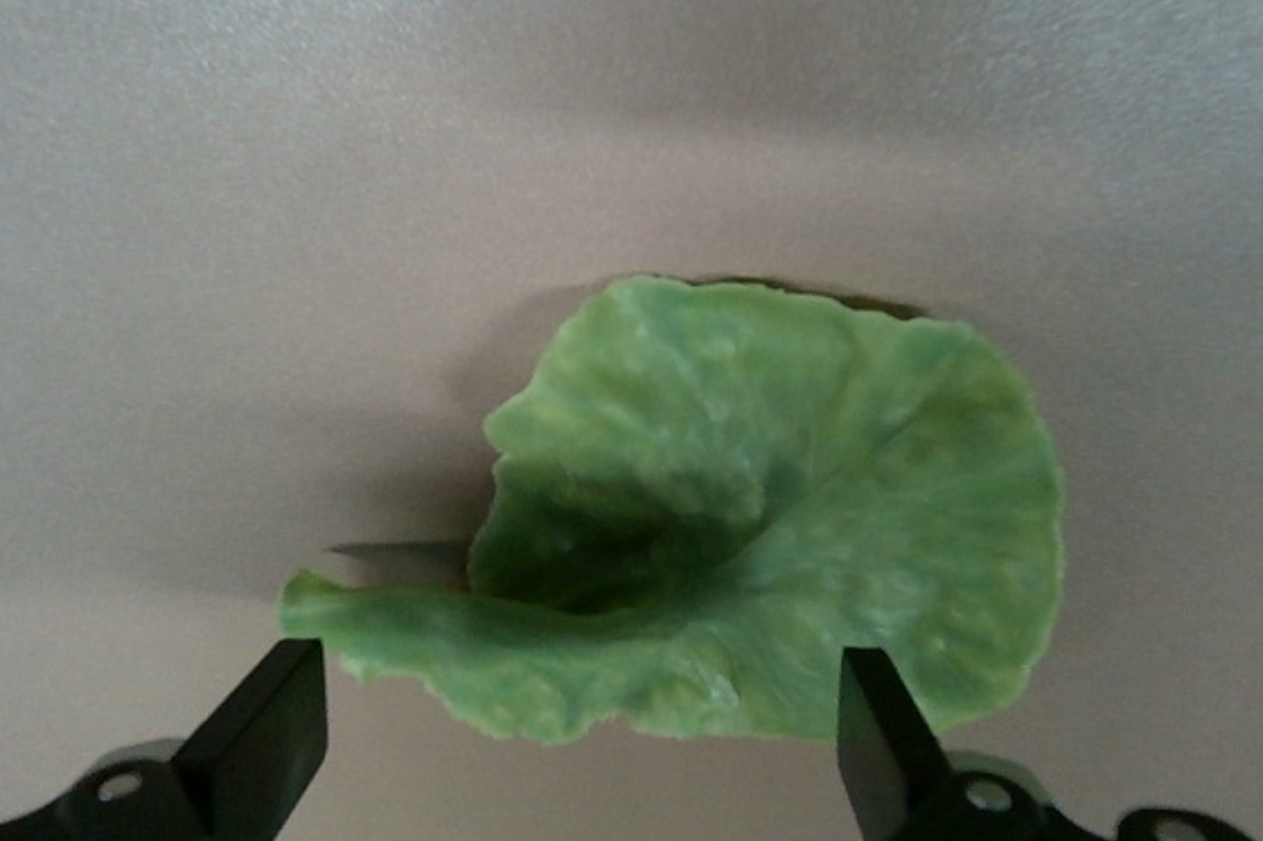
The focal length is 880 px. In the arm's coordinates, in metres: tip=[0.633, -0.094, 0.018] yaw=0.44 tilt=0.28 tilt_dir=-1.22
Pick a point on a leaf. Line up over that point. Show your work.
Leaf: at (790, 508)
Spot straight below the gripper: (586, 661)
Offset right in the image ≈ 0.040 m
Offset up in the image ≈ 0.029 m
Image right, in the arm's axes = (cos(yaw), sin(yaw)) = (cos(0.44), sin(0.44)) = (0.905, 0.426)
Image up, in the arm's axes = (-sin(yaw), cos(yaw)) = (-0.426, 0.905)
Move = offset right × image right + offset up × image up = 0.040 × (0.905, 0.426) + 0.029 × (-0.426, 0.905) = (0.024, 0.043) m
Target = tip + move = (0.633, -0.094) + (0.024, 0.043) = (0.657, -0.051) m
Distance to move = √(0.024² + 0.043²) = 0.049 m
Already lined up (within 0.02 m)? 0.049 ≥ 0.02, so no
